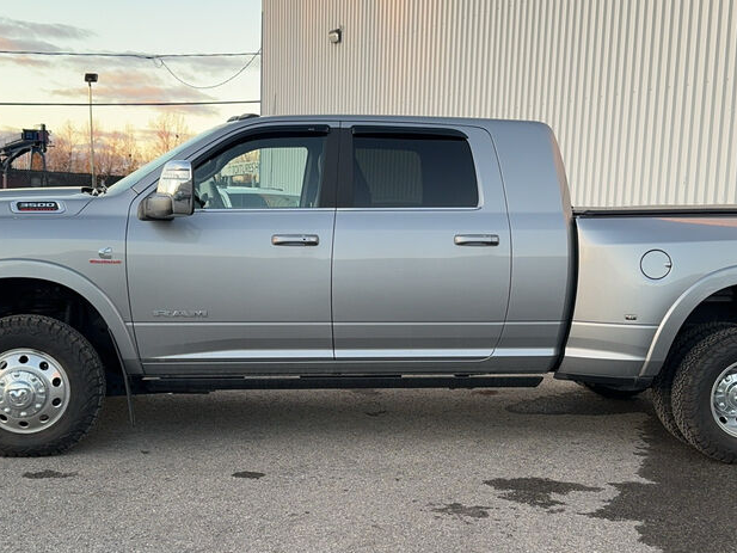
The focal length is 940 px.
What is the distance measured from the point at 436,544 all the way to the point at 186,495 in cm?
140

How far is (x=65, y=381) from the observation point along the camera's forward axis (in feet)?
17.3

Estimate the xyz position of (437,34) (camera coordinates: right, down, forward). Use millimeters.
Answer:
(1147, -4001, 15782)

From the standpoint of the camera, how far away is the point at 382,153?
5729 millimetres

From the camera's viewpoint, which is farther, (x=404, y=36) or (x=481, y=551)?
(x=404, y=36)

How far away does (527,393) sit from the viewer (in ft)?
25.1

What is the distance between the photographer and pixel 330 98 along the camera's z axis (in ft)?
61.9

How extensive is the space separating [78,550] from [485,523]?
1.86 metres

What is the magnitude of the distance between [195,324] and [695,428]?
2.98m

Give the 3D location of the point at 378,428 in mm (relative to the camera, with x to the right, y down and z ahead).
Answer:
(65, 1027, 6322)

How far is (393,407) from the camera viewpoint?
22.9 feet

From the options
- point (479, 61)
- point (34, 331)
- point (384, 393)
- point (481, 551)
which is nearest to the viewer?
point (481, 551)

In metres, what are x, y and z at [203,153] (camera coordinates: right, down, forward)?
(-0.96, -0.71, 5.52)

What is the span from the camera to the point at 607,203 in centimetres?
1265

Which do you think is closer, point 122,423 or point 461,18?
point 122,423

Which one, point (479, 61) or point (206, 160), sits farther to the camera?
point (479, 61)

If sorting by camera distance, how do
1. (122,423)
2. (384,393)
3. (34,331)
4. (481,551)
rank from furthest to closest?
(384,393), (122,423), (34,331), (481,551)

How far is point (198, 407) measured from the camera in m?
6.85

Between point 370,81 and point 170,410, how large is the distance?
11.8 metres

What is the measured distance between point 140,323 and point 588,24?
9.43 metres

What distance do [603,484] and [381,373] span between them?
1.44m

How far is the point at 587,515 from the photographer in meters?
4.62

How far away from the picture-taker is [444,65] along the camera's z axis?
51.2 feet
